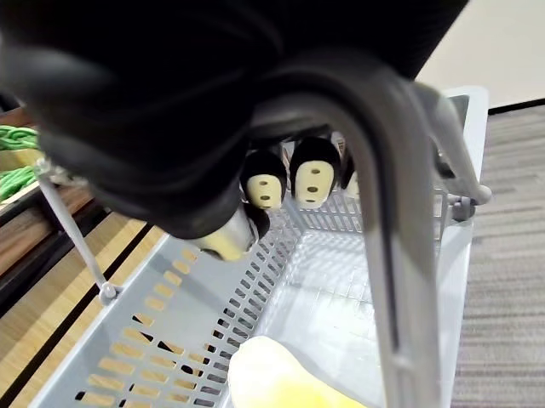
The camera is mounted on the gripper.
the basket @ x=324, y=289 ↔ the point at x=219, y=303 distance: 5.4 inches
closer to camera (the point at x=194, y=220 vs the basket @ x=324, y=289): The point at x=194, y=220
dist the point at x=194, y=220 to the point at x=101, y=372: 8.9 inches
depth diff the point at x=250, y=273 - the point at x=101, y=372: 5.2 inches
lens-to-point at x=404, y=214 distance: 2.2 inches
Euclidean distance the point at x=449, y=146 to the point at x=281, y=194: 2.7 inches
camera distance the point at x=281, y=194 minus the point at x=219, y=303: -8.3 inches
